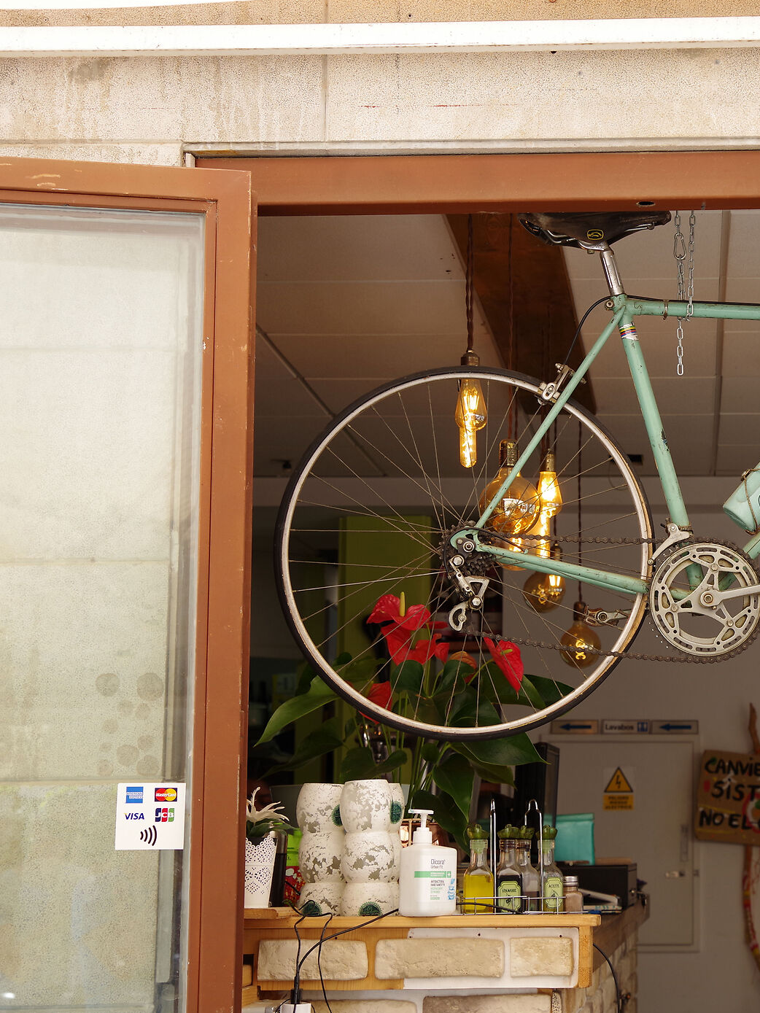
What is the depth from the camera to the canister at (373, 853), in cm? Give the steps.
Opposite edges: (342, 856), (398, 856)
True span across the line of sight ≈ 9.3 cm
Span in pixels = 398 − 342 = 56 px
Focal length ≈ 2430 px
Depth = focal length × true span ÷ span in pixels = 2430 × 9.3 ÷ 56 = 403.6 cm
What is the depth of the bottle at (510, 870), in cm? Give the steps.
Opposite edges: (509, 827), (509, 914)
True span across the line of sight ≈ 14.2 cm
Span in pixels = 914 − 827 = 87 px
Depth = focal length × true span ÷ span in pixels = 2430 × 14.2 ÷ 87 = 396.6 cm
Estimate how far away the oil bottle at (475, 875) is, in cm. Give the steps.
Opposite edges: (477, 825), (477, 914)
True span across the line of sight ≈ 14.6 cm
Span in pixels = 914 − 825 = 89 px
Depth = focal length × true span ÷ span in pixels = 2430 × 14.6 ÷ 89 = 398.6 cm
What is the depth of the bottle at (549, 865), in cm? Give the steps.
Opposite edges: (551, 825), (551, 913)
True span across the line of sight ≈ 16.5 cm
Span in pixels = 913 − 825 = 88 px
Depth = focal length × true span ÷ span in pixels = 2430 × 16.5 ÷ 88 = 455.6 cm
